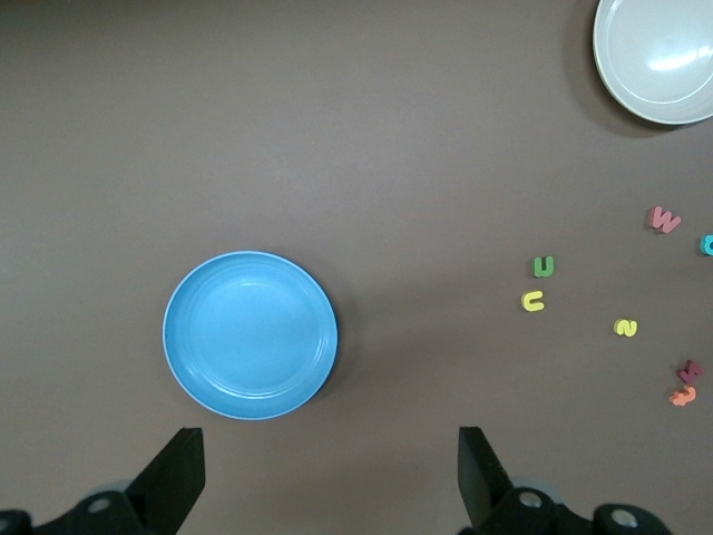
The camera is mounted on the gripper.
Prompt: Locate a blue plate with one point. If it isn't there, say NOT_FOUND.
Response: (251, 336)

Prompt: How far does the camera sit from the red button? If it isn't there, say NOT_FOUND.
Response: NOT_FOUND

